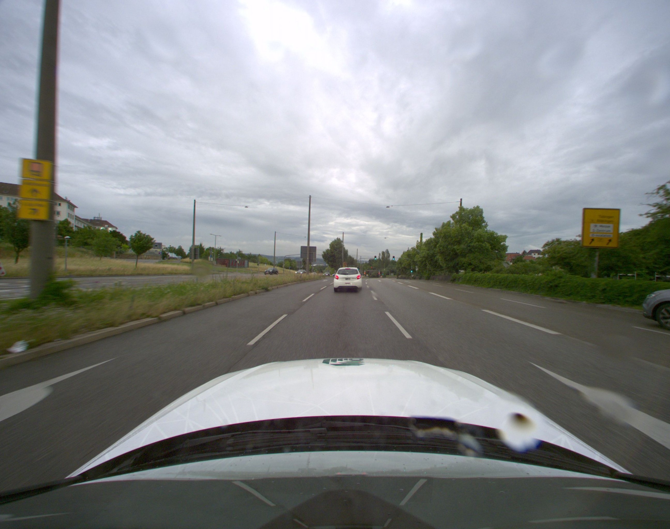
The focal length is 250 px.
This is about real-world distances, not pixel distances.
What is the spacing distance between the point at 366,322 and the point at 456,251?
2945 centimetres

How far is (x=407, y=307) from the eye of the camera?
879cm

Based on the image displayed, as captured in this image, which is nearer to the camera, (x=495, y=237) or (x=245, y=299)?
(x=245, y=299)

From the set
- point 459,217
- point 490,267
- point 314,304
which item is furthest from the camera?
point 459,217

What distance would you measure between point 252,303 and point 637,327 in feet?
38.6

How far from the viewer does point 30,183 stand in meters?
5.74

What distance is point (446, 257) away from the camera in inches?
1272

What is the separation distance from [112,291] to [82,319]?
1938 millimetres

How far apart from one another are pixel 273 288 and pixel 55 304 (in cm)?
1170

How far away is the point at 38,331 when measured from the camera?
187 inches

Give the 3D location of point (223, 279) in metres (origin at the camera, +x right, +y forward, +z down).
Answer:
(-6.47, 14.01, 0.90)

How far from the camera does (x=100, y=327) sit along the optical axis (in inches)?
221

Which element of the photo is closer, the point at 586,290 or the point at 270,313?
the point at 270,313

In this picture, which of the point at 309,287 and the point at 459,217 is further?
the point at 459,217

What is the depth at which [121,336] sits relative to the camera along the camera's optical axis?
5.47 metres

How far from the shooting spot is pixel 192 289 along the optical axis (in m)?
10.4

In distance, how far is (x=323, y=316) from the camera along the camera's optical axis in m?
7.28

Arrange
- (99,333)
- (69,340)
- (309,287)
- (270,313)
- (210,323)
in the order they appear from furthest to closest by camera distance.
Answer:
(309,287), (270,313), (210,323), (99,333), (69,340)

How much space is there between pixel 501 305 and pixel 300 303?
7.79 m

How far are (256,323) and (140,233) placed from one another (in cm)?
4438

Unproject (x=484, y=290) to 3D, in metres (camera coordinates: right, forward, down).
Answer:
(9.91, 17.16, 1.89)

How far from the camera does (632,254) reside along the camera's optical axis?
1361 centimetres

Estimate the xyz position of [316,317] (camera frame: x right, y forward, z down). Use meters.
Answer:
(-0.67, 7.11, 1.54)
